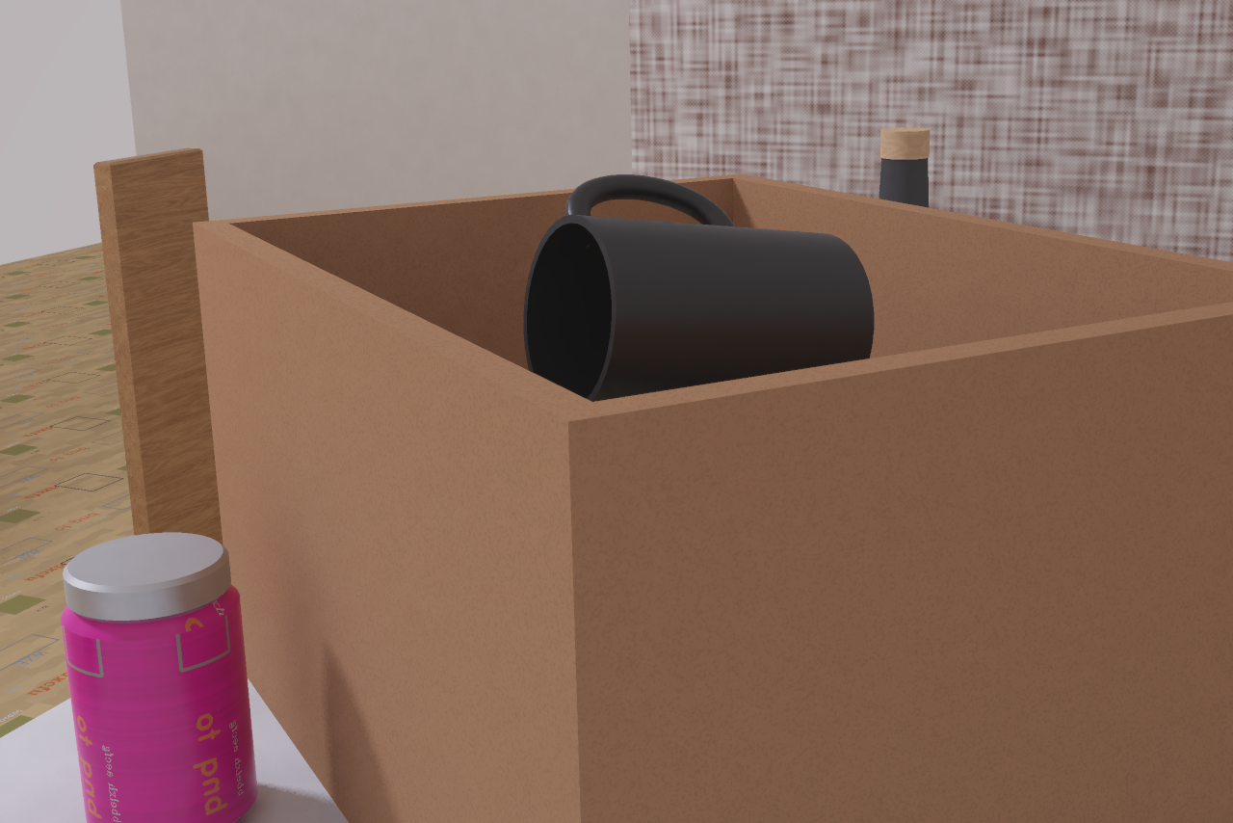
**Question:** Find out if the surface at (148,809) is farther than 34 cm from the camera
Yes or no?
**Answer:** yes

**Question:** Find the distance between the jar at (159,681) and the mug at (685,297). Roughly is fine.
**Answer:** 24 cm

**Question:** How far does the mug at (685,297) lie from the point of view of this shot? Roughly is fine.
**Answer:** 55 cm

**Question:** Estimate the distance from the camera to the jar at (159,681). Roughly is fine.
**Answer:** 59 cm

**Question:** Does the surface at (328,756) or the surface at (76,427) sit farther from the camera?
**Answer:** the surface at (76,427)

